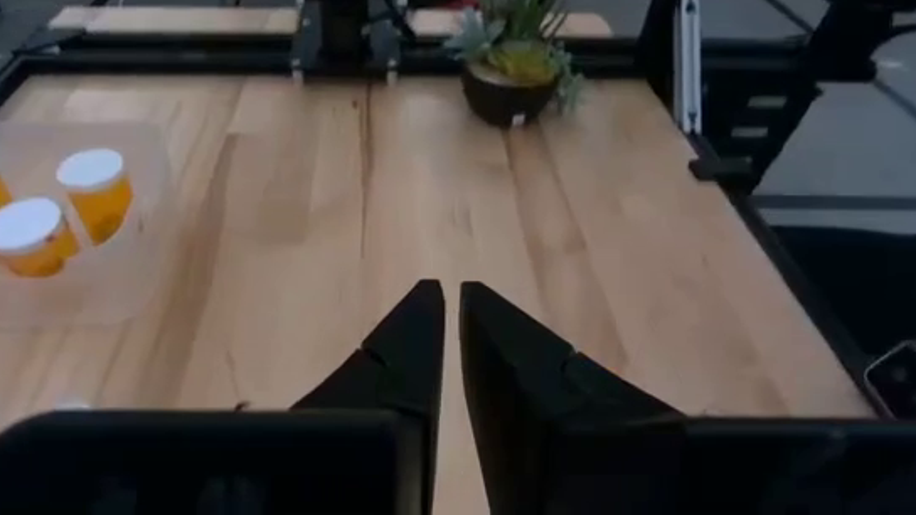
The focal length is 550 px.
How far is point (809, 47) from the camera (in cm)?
66.6
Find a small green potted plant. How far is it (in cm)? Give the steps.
Position in the image: (519, 74)
Edge pixels: (495, 2), (539, 113)
Apparent span = √((539 − 495)² + (113 − 2)²) = 119 px
Real span ≈ 11.8 cm
Depth = focal length × real span / apparent span = 550 × 11.8 / 119 = 54.5 cm
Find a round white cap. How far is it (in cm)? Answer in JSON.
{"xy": [22, 226], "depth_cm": 34.3}
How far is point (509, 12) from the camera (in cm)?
53.9
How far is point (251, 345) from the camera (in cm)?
37.1
